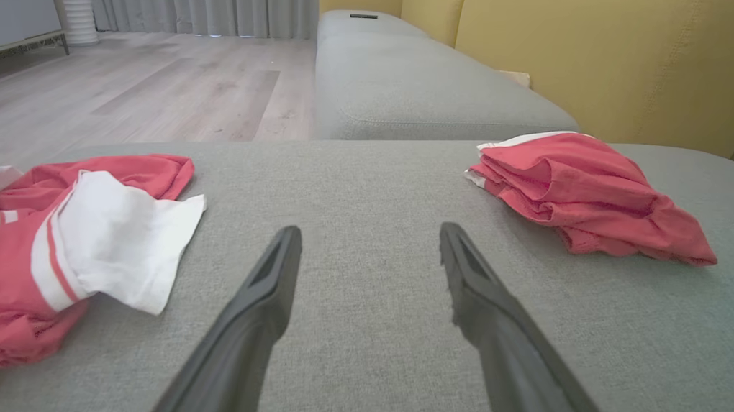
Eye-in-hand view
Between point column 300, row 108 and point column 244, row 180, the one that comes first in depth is point column 244, row 180.
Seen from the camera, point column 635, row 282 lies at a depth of 0.266 m.
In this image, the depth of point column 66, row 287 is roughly 0.189 m.
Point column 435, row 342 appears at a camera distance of 0.216 m.
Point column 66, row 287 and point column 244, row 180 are 0.185 m apart.
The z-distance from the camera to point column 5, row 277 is 0.190 m.
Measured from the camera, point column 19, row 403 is 0.171 m away.
